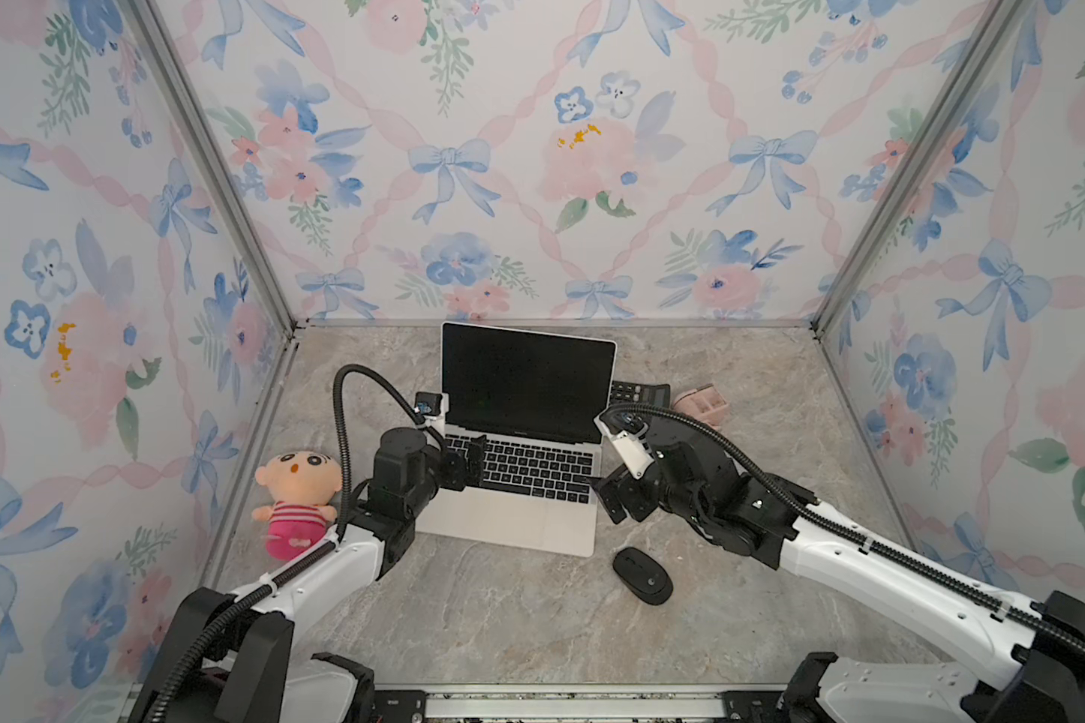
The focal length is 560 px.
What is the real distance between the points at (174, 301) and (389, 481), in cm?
49.8
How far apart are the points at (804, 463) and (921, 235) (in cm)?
43.9
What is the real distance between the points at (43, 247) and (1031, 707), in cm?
99.2
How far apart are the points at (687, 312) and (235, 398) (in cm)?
95.2
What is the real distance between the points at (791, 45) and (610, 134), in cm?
28.9
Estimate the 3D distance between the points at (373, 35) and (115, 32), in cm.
33.7
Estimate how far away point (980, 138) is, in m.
0.842
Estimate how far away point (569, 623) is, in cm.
84.0
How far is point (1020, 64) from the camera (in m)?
0.775
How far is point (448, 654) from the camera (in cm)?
81.2
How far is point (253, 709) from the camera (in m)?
0.418
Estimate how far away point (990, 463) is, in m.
0.822
